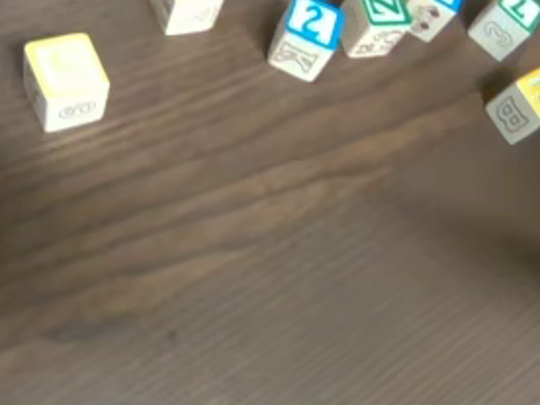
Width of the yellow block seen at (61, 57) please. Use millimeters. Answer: Around 29 millimeters, I'd say.
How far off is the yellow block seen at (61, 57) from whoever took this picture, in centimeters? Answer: Around 28.4 centimeters.
